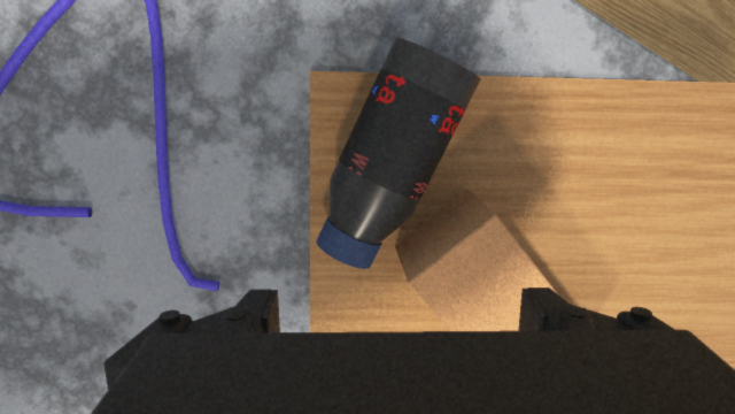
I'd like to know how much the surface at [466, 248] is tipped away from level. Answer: 1 degree
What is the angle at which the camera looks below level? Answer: 74 degrees
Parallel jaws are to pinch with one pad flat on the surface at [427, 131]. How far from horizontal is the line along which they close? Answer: 73 degrees
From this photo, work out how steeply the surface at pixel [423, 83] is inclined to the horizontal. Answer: 13 degrees
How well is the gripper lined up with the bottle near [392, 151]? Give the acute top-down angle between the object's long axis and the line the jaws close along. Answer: 64 degrees
